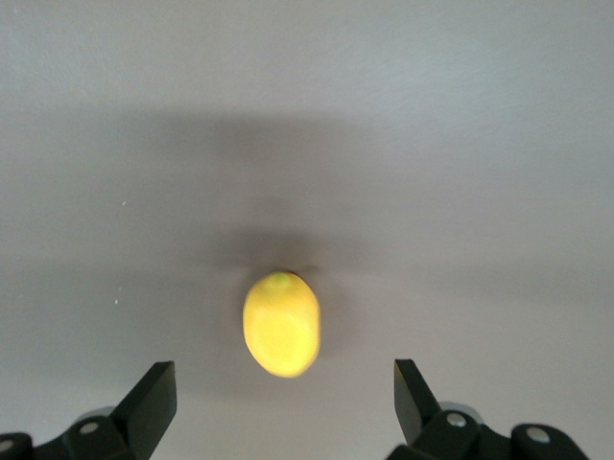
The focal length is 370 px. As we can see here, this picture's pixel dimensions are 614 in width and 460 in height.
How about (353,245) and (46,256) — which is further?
(46,256)

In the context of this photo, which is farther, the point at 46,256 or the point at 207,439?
the point at 207,439

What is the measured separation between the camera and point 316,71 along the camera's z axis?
10.79 inches

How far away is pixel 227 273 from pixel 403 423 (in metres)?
0.227

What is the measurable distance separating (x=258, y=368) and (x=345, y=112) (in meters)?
0.250

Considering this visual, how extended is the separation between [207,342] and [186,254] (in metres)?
0.091

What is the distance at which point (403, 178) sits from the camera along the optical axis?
0.293 meters

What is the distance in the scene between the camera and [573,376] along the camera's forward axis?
33.4 centimetres

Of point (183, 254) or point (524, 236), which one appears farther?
point (183, 254)

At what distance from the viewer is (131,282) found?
0.342m

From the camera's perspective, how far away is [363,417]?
0.368 m

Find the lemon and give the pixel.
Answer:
(281,324)

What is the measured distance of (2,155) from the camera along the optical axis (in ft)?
1.033

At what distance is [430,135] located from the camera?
28.1 cm

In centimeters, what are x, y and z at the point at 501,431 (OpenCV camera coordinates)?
(18.8, 19.6, 36.0)

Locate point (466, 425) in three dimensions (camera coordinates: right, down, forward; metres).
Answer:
(0.043, 0.053, 0.101)

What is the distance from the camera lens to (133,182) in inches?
12.30

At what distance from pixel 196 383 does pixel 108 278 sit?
13.5 cm
